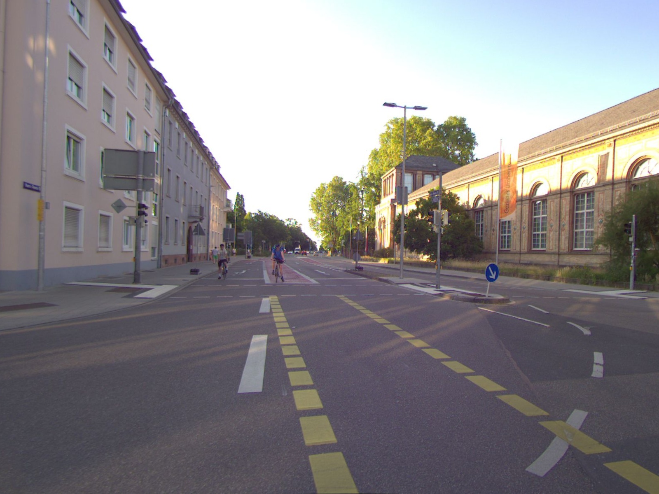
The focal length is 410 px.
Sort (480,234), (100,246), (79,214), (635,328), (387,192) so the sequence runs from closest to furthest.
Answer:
(635,328) < (79,214) < (100,246) < (480,234) < (387,192)

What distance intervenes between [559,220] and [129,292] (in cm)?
3117

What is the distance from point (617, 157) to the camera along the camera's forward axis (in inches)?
1044

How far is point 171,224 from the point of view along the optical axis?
32806mm

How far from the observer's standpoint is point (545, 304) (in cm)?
1144

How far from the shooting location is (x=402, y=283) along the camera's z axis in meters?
17.3

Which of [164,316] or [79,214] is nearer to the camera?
[164,316]

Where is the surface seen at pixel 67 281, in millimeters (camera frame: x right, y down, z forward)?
(-8976, 1135, 14515)

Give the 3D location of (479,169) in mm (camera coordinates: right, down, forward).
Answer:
(16569, -8161, 43822)

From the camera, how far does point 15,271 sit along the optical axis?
1225 centimetres

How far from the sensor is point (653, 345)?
21.0 ft

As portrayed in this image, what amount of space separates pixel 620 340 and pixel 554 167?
98.1 feet

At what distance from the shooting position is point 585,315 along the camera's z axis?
31.1ft

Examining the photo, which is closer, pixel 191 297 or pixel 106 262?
pixel 191 297

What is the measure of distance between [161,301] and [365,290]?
256 inches

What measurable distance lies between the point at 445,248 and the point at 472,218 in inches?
287

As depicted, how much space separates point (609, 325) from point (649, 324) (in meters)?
1.00

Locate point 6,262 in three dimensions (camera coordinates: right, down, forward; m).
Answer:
(-9.17, 0.43, 12.13)

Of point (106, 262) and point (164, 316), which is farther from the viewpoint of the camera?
point (106, 262)

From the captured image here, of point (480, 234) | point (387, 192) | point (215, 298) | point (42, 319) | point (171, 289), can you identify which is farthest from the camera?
point (387, 192)

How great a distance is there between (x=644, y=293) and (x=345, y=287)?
1247 centimetres

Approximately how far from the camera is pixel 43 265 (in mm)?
13861

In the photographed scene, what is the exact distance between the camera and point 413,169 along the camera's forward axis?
72641mm
